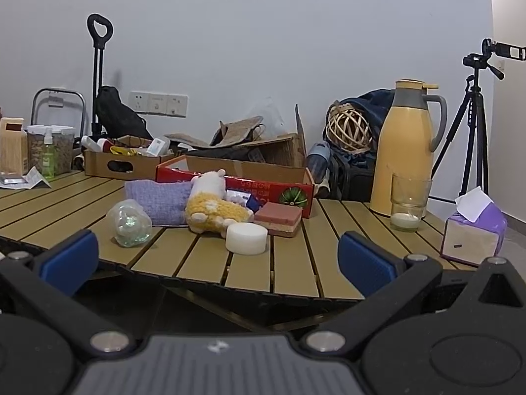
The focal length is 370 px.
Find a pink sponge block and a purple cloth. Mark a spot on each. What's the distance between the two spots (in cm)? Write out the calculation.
Pink sponge block: at (283, 219), depth ≈ 60.3 cm
Purple cloth: at (164, 201), depth ≈ 60.6 cm
Gap across the image ≈ 20.0 cm
Depth gap = 60.6 - 60.3 = 0.3 cm
Distance = √(gap across the image² + depth gap²) = √(20.0² + 0.3²) = 20.0 cm
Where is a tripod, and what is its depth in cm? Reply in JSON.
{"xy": [472, 105], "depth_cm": 109.5}
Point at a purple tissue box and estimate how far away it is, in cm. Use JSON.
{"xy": [466, 242], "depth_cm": 46.8}
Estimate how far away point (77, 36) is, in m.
1.557
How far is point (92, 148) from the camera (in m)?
0.927
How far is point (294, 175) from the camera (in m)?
0.930
